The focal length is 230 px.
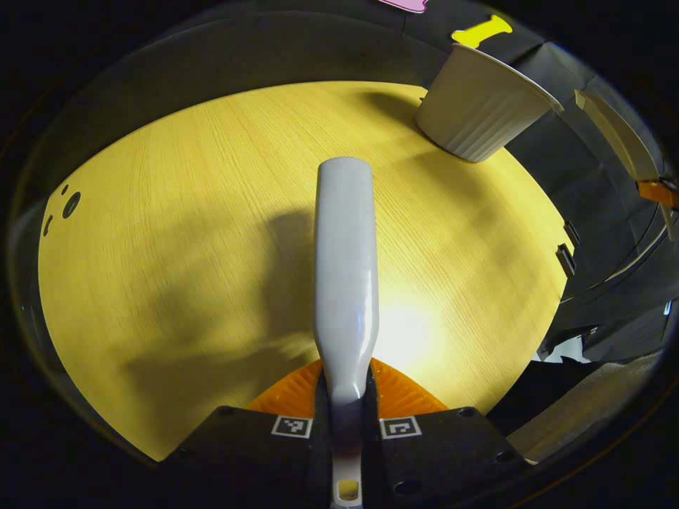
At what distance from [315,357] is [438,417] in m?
0.12

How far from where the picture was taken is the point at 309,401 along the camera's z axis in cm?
8.3

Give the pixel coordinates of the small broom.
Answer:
[346, 261]

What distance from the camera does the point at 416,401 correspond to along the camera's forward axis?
76 mm

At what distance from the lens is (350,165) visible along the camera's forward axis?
0.433ft

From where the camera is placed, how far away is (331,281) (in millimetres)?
110

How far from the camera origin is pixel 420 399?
7.7 centimetres

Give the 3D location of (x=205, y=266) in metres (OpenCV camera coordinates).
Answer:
(-0.115, 0.011, 0.170)

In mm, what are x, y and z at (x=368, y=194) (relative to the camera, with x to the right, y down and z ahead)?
(17, -41, 129)

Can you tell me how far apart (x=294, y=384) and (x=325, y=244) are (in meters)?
0.09

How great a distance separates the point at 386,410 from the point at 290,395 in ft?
0.15

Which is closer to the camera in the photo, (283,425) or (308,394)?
(283,425)

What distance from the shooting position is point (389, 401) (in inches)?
3.14

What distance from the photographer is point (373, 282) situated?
0.11m

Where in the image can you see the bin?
(479, 114)

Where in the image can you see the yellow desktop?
(179,247)

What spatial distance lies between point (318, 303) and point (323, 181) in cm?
8.0

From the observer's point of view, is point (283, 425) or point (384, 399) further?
point (384, 399)

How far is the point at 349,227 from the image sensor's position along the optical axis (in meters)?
0.12
